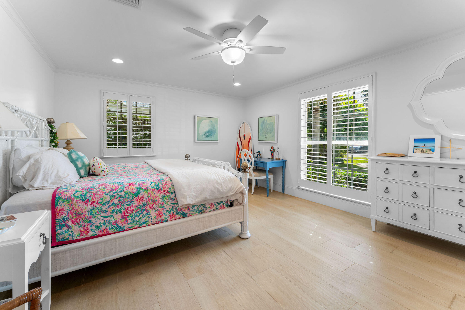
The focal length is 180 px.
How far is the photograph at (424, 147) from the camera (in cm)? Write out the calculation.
Endpoints: (409, 145), (440, 145)
Physical size: about 40.4 cm
Size in the image = 440 - 409 = 31 px
Distance from the camera = focal length * physical size / size in the image = 180 * 40.4 / 31 = 234.6 cm
